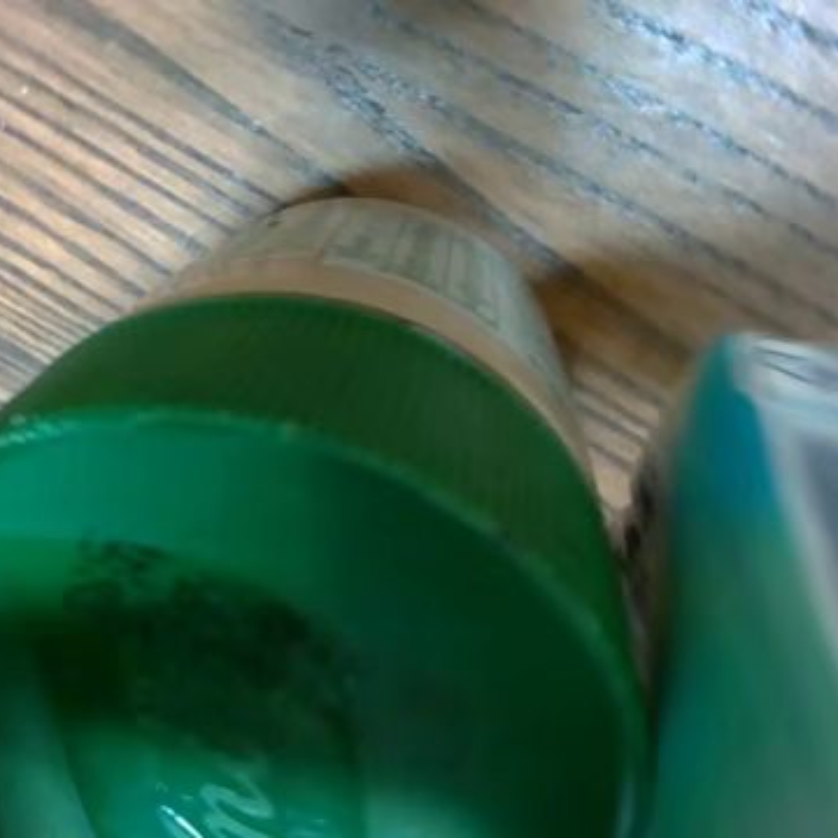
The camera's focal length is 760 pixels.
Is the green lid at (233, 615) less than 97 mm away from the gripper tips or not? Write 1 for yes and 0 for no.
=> 1
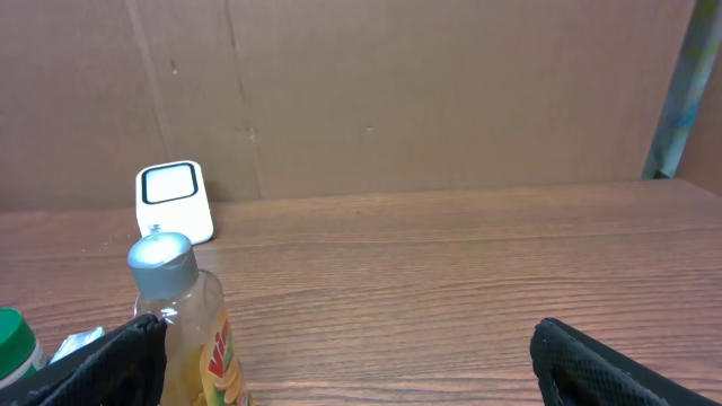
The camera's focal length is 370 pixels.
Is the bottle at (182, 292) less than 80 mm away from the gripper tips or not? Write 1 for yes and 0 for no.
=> 0
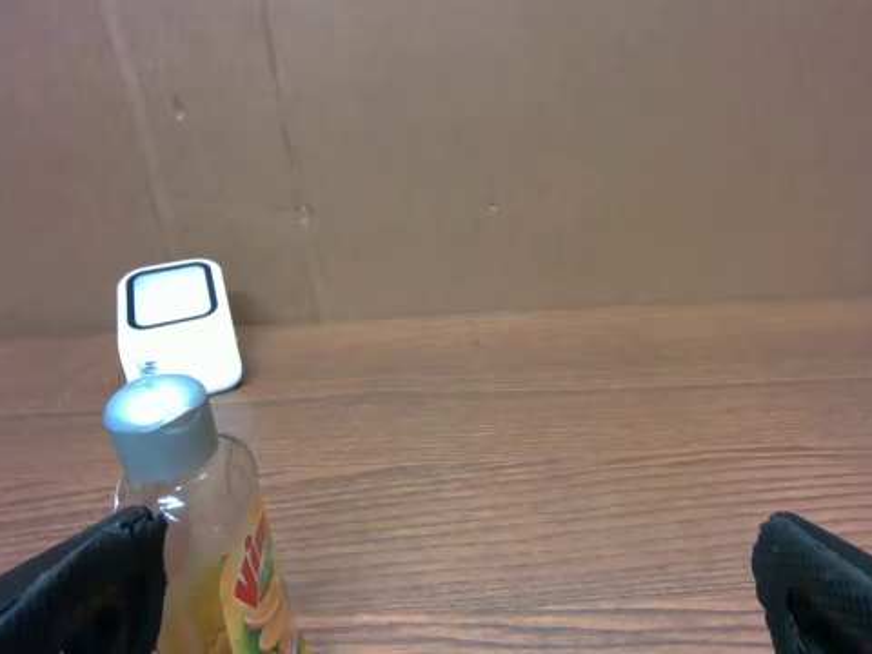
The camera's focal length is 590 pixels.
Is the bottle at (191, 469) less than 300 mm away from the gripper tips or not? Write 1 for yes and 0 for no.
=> 1
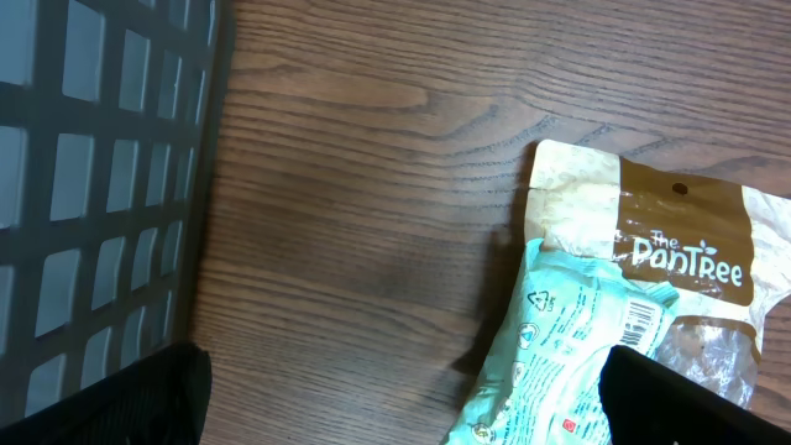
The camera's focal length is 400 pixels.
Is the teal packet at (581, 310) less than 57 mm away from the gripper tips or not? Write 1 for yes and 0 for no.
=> 0
